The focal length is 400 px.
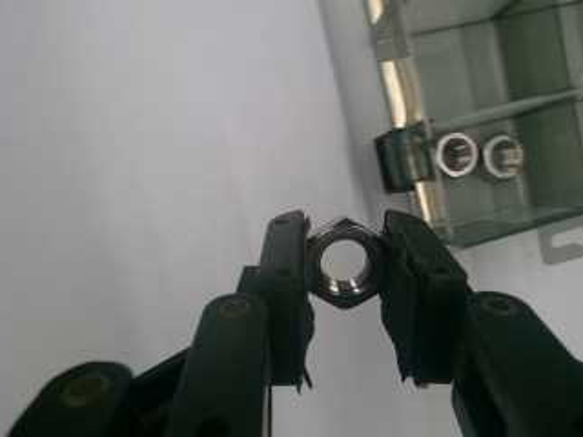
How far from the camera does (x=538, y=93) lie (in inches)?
6.82

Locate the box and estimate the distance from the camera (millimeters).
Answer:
(554,110), 163 millimeters

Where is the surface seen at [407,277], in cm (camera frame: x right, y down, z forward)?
(2.4, 1.2, 8.0)

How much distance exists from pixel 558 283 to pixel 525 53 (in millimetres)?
118

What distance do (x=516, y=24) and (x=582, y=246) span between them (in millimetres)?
104

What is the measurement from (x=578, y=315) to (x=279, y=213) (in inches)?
6.65

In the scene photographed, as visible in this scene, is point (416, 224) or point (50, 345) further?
point (50, 345)

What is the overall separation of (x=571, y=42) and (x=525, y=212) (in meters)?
0.091

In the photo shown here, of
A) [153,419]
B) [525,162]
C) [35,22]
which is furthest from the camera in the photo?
[525,162]

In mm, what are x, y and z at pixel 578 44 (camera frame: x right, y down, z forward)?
(146, -89, 193)

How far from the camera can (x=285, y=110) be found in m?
0.183

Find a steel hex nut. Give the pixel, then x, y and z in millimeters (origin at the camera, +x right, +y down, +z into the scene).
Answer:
[345,263], at (26, 21, 189)

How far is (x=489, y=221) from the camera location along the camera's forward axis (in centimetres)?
18.8

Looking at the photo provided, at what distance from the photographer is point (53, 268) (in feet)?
0.582

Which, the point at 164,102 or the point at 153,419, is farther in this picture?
the point at 164,102

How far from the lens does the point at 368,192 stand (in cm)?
18.8

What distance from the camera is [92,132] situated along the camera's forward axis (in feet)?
0.576

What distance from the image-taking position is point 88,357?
18.1cm

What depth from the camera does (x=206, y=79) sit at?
0.179 m
